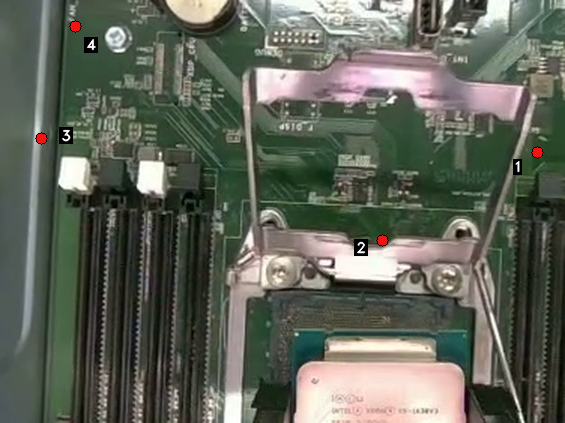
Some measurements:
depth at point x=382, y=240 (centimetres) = 17.2
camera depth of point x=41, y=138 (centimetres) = 17.5
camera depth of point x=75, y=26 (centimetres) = 17.8
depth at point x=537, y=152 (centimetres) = 16.7
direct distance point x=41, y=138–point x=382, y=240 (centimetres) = 10.1
